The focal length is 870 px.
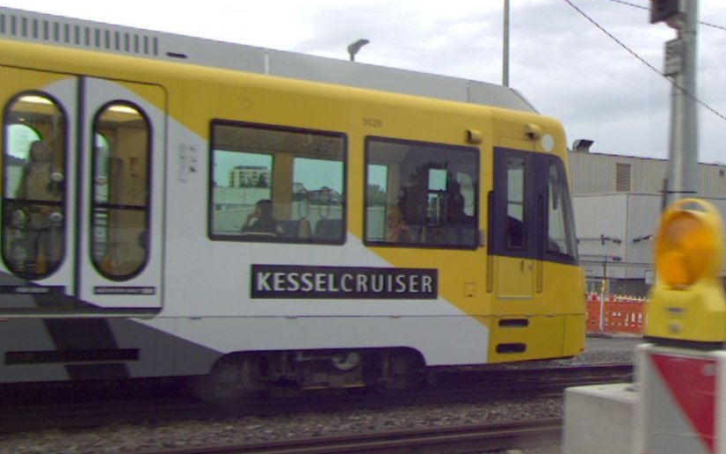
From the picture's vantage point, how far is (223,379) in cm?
935

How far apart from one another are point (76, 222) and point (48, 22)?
186 centimetres

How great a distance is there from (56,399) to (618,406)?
6.39m

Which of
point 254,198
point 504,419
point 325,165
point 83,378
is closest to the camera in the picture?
point 504,419

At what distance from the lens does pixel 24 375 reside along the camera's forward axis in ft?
33.6

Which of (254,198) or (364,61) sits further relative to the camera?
(254,198)

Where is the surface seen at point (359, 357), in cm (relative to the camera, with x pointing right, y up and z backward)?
(-2, -147, -1014)

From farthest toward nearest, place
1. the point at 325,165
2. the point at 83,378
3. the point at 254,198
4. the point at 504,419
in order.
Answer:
the point at 254,198 → the point at 83,378 → the point at 325,165 → the point at 504,419

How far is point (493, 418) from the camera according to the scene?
8.11m

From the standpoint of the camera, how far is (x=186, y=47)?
9.28 meters

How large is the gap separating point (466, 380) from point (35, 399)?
4.84m

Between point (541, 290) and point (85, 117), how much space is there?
551cm

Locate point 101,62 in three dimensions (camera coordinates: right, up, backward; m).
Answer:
(-2.41, 1.46, -8.62)

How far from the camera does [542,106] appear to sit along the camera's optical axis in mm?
10767

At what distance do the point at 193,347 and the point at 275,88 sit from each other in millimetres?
2692

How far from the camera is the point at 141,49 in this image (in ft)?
28.9

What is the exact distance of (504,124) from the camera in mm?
10409

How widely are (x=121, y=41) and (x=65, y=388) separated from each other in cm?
344

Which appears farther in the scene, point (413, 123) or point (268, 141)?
point (268, 141)

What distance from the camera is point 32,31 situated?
8417 mm

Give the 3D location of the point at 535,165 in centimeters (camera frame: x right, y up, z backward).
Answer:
(215, 74, -1060)

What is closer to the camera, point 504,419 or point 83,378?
point 504,419

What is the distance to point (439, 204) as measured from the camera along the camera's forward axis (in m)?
11.0
